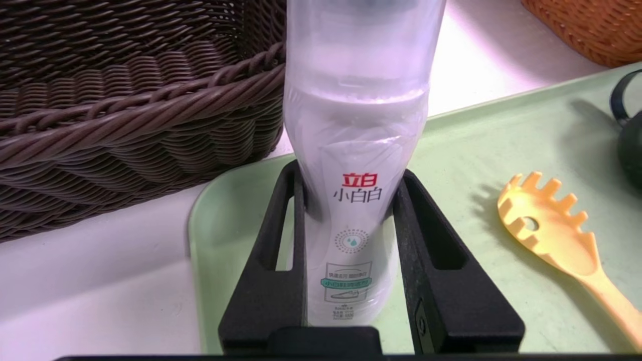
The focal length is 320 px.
Input: Is it point (469, 213) or the white bottle @ (359, 165) that's farther from the camera? Tell me briefly.
Output: Point (469, 213), by depth.
Input: Is it point (547, 104) or point (236, 209) that's farther from the camera? Tell me briefly.
Output: Point (547, 104), by depth.
Input: Is it point (502, 85) or point (203, 228) that's farther from the camera? Tell me briefly.
Output: Point (502, 85), by depth.
Input: What's the camera's distance to point (40, 213)? Tell me briefly.
Output: 18.0 cm from the camera.
Input: Distance of point (220, 229) from the lens? Tell me briefly.
Output: About 19.3 cm.
